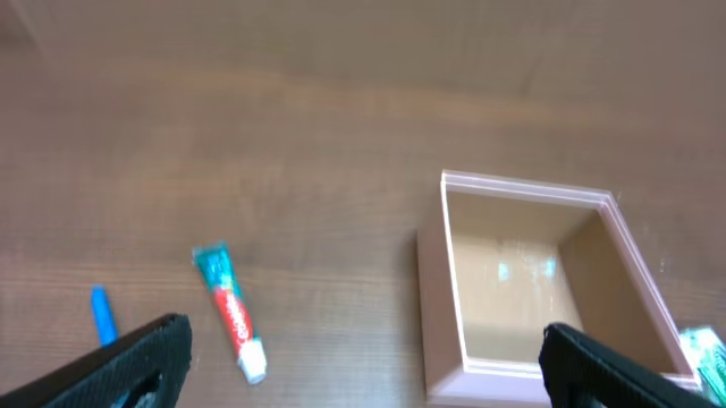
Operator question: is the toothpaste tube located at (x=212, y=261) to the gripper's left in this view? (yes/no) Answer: Yes.
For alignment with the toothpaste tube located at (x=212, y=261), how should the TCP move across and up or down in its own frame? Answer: 15.4 cm to the left; 14.5 cm down.
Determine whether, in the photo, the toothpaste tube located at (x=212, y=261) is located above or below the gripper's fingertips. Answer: Above.
